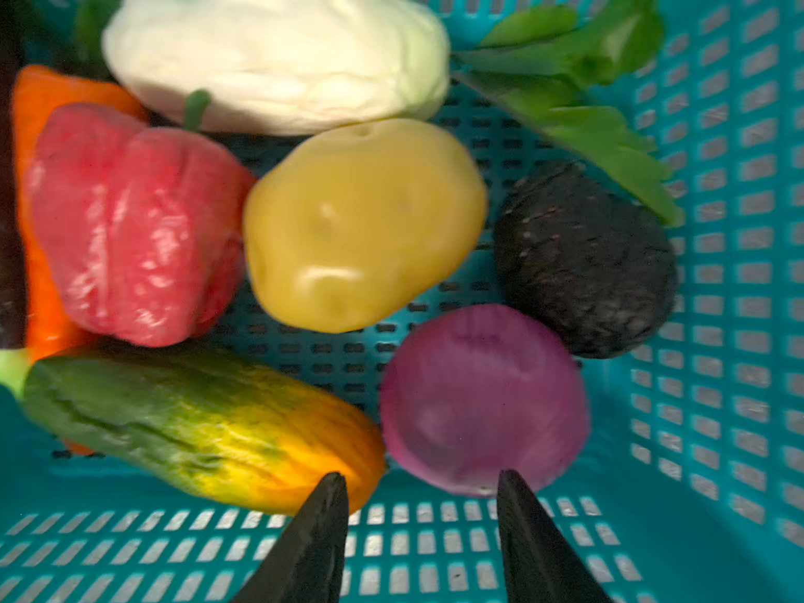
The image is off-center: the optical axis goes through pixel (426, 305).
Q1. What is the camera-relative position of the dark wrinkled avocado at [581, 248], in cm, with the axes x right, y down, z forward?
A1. (5.8, -1.7, 12.8)

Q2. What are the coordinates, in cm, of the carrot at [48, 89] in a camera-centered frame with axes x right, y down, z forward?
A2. (-12.6, -6.6, 11.8)

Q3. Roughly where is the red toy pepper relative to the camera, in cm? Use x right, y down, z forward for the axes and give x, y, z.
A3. (-8.4, -2.9, 10.3)

